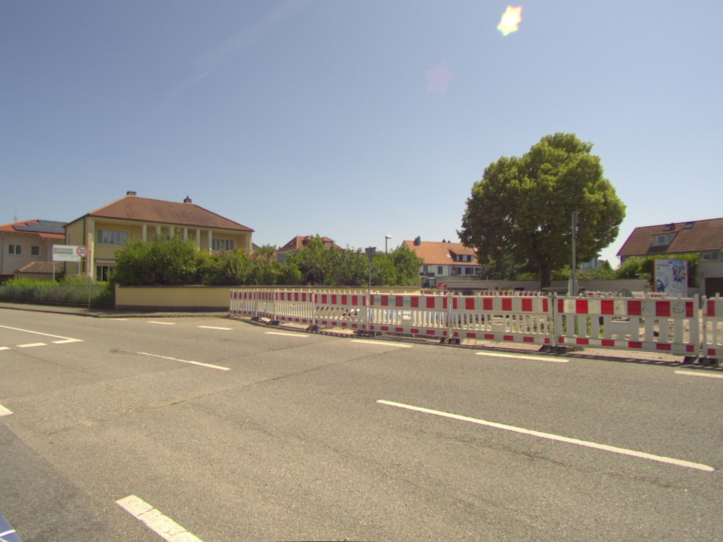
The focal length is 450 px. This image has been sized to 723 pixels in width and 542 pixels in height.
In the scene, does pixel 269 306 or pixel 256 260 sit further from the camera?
pixel 256 260

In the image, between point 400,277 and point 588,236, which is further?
point 588,236

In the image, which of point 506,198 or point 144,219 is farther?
point 144,219

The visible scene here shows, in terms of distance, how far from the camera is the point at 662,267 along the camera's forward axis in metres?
32.6

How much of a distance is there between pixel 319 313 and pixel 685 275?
28.7 m

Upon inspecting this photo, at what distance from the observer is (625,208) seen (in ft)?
113

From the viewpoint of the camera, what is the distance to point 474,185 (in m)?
40.2

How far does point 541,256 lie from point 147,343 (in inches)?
1281

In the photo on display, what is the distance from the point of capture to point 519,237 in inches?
1379

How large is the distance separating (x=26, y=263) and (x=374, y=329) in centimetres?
4996

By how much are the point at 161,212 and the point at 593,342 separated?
39922 millimetres

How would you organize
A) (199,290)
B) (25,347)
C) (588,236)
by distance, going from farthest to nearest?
(588,236) → (199,290) → (25,347)

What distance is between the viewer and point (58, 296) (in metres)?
26.9

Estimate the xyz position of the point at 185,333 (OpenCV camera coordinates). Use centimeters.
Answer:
(-484, 167, 1201)

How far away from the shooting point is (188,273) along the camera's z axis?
20.1 meters

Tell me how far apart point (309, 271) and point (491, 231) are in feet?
66.1

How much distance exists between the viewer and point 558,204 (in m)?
31.9

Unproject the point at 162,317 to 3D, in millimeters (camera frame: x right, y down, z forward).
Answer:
(-8068, 1837, 17745)

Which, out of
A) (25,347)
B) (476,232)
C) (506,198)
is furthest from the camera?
(476,232)

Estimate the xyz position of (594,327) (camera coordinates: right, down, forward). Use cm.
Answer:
(524, 123, 1062)

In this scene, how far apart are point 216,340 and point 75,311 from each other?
14256mm

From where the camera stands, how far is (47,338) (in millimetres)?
10884

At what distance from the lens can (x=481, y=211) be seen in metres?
34.9
